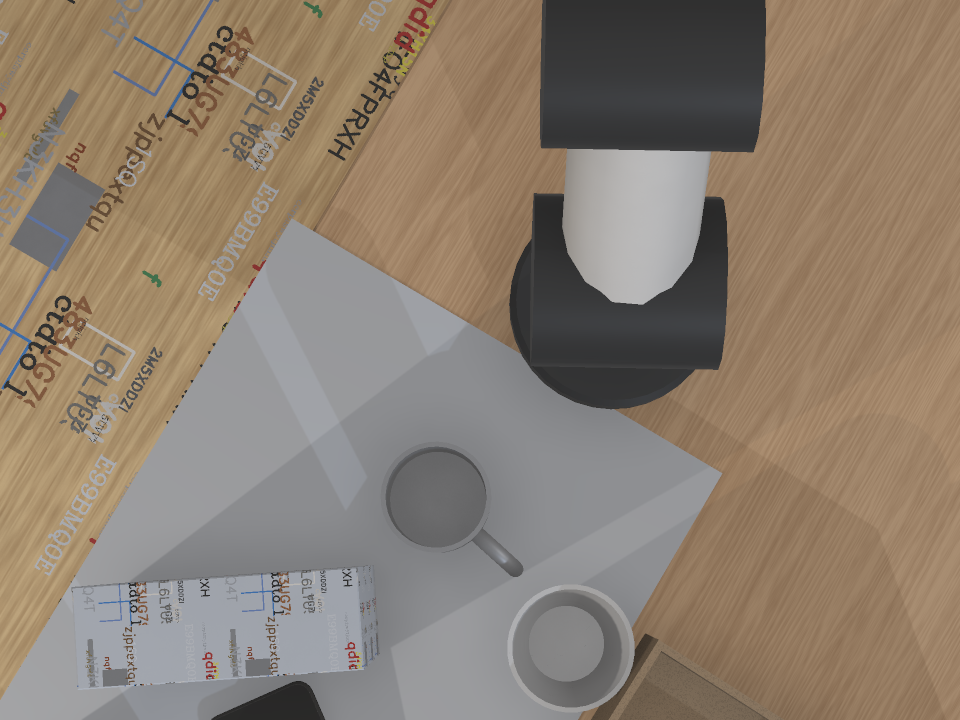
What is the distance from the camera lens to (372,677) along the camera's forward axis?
1579mm

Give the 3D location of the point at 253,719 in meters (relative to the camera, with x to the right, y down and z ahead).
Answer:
(-0.142, 0.226, 1.569)

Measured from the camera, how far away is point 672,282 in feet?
4.58

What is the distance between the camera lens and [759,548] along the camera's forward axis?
158.6 cm

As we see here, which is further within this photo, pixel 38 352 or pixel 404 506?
pixel 38 352

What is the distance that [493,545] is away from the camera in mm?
1514

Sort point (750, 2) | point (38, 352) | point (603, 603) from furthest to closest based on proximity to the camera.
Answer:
point (38, 352), point (603, 603), point (750, 2)

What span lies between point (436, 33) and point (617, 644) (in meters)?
0.41

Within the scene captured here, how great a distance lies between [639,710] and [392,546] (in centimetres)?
18.7

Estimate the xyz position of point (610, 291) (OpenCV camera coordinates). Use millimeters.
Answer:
(73, -38, 1393)

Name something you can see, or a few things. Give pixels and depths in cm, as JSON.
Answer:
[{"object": "cup", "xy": [570, 648], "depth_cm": 157.7}]

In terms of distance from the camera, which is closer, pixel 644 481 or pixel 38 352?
pixel 644 481

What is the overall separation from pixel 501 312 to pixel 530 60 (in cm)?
16.4

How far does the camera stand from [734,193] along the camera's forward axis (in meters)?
1.60

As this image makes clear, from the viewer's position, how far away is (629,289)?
1.39 metres

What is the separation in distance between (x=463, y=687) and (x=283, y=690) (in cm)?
11.3

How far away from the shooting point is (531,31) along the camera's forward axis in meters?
1.61

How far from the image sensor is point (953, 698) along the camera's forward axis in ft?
5.18
